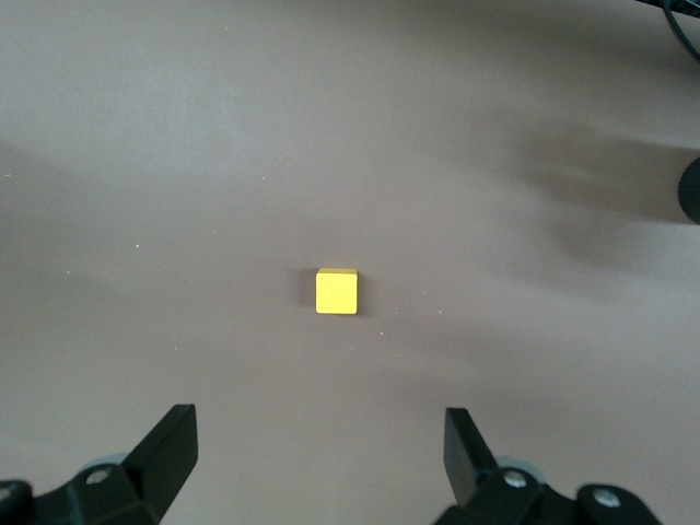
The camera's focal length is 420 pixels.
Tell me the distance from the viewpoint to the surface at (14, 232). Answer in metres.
roughly 0.553 m

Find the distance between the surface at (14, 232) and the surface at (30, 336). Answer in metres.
roughly 0.142 m

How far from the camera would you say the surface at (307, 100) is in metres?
roughly 0.530 m

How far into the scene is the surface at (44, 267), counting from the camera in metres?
roughly 0.559 m

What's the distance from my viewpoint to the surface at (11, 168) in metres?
roughly 0.544 m

